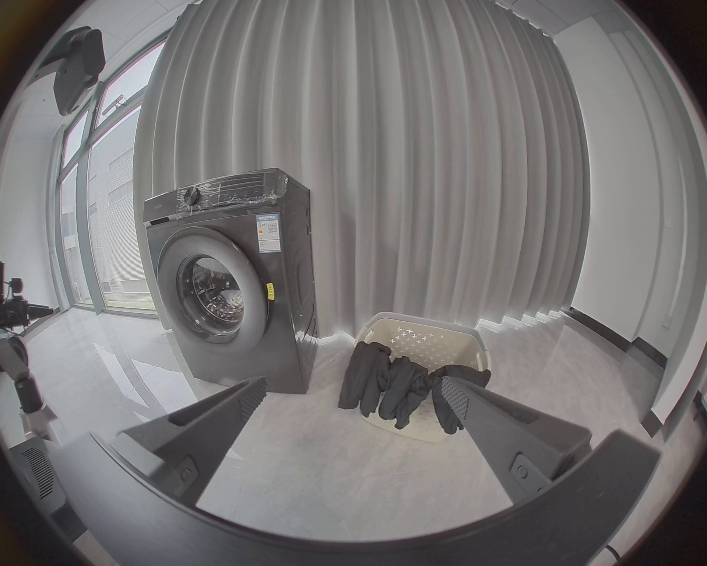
> please estimate depth for the point at (251, 357)
Tell me briefly.
The point at (251, 357) sits about 65.2 centimetres away.
> Judging from the image, how far is the point at (522, 366) from the basket seen at (434, 339)? Tell me briefly.
They're about 68.9 centimetres apart.
> What is the distance between the camera and the basket seen at (434, 339)? Tell me briefly.
That's 65.5 centimetres.
> Distance of the point at (251, 357) relative to the point at (386, 423)? Tell me briefly.
Best guess: 54.7 centimetres.
> How far are the point at (290, 339) and the point at (238, 309) from each other? Tell me briefly.
~27.7 centimetres
